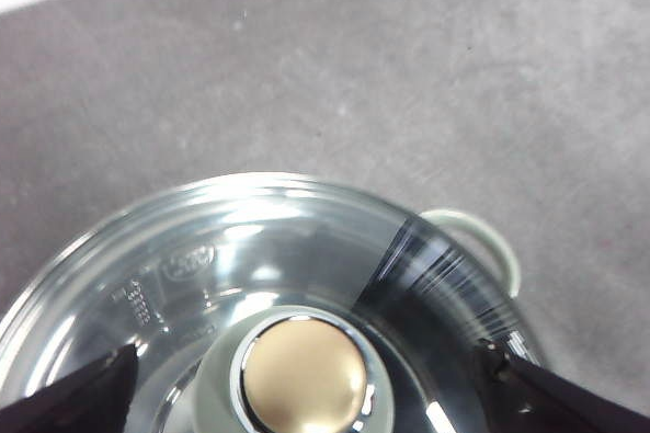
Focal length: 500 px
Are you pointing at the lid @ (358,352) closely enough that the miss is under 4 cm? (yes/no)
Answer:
yes
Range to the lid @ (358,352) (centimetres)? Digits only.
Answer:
16.5
